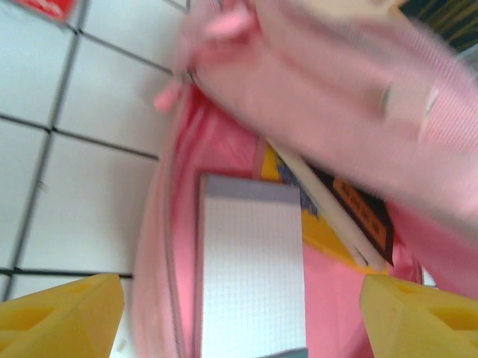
To move the view from the dark book at column 351, row 216 over to the grid-paper notebook at column 250, row 269, should the camera pan left or right?
left
Would shifting the dark book at column 351, row 216 a little to the right in the picture bring it closer to the grid-paper notebook at column 250, row 269 there?
no
